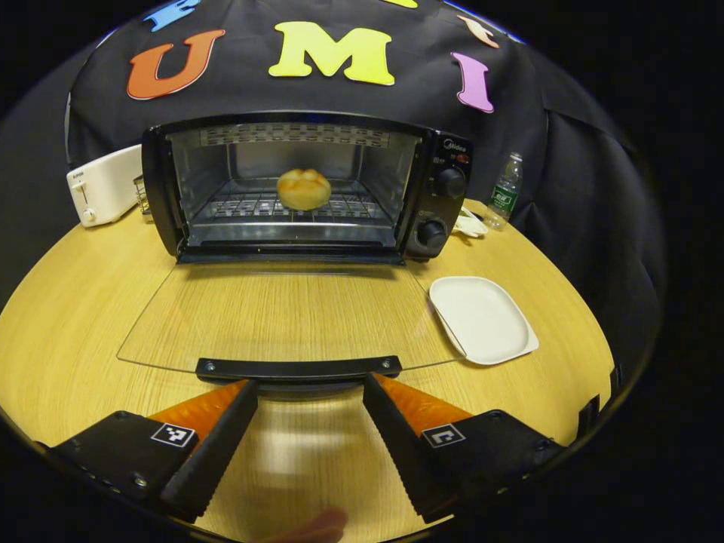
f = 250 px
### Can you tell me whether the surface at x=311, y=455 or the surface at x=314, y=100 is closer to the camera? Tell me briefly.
Looks like the surface at x=311, y=455.

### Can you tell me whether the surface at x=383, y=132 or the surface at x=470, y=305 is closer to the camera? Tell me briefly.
Looks like the surface at x=383, y=132.

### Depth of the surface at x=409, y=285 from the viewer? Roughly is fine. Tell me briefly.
Looks like 11 in.

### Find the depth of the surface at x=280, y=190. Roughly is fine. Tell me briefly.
It's about 10 in away.

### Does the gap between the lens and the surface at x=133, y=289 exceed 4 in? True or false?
true

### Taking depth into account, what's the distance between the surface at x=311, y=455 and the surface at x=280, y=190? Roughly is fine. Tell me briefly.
Straight line: 11 in.

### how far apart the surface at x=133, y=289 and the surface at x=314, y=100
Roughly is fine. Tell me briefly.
Around 23 in.

